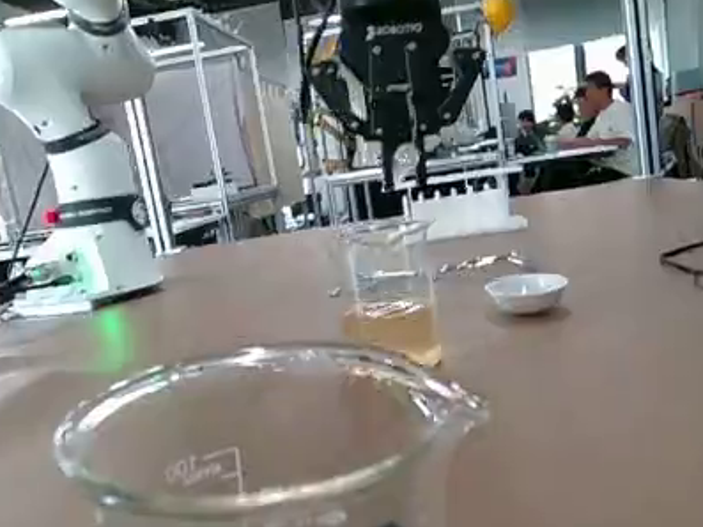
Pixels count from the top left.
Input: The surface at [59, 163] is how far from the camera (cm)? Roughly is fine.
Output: approximately 97 cm
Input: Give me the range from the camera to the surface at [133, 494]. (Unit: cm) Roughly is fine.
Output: approximately 9 cm
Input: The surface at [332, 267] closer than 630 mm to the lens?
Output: no
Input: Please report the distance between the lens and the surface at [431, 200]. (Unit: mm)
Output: approximately 1124 mm
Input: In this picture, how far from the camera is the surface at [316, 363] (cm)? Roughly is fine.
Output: approximately 13 cm
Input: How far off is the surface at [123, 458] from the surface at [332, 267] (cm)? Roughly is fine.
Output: approximately 91 cm
